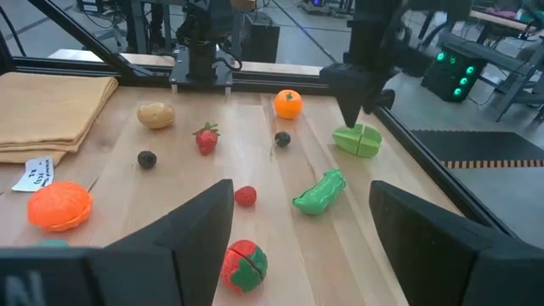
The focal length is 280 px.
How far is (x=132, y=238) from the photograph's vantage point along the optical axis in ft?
0.205

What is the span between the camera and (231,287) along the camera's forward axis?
0.239 metres

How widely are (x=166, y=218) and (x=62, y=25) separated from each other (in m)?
0.565

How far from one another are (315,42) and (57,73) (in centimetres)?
350.6

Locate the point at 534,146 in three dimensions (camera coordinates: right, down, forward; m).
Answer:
(2.333, -0.032, 2.400)

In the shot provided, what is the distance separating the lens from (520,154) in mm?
2261

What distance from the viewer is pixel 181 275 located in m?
0.064

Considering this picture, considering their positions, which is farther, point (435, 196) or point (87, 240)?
point (435, 196)

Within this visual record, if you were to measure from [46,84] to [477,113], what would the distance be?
351.1 cm

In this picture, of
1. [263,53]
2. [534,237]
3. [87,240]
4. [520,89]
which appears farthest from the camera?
[520,89]

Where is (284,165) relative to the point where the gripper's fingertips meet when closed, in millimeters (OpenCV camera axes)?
(9, 4, 302)

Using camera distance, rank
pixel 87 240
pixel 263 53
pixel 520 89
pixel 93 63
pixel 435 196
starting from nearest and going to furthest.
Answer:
pixel 87 240
pixel 435 196
pixel 93 63
pixel 263 53
pixel 520 89

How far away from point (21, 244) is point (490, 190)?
233.6 cm

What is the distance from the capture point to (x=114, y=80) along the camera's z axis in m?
0.518

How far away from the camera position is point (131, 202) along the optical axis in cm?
31.9

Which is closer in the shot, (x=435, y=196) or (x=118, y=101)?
(x=435, y=196)

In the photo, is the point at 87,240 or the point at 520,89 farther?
the point at 520,89

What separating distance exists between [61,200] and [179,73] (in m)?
0.360

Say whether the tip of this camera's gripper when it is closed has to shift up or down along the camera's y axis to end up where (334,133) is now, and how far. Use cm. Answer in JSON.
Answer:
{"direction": "up", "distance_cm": 4.8}

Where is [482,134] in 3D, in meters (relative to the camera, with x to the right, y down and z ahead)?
(1.929, -0.143, 2.472)

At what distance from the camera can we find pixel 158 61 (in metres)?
0.637

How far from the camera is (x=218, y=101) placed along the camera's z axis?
54.2 cm

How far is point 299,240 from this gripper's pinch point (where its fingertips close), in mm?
216

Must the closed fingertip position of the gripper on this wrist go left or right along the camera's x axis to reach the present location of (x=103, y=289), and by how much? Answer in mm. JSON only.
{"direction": "left", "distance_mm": 36}

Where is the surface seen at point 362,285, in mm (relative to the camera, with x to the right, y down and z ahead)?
(92, 135, 272)

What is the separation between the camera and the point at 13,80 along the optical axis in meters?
0.461

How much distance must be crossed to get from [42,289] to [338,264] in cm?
29.2
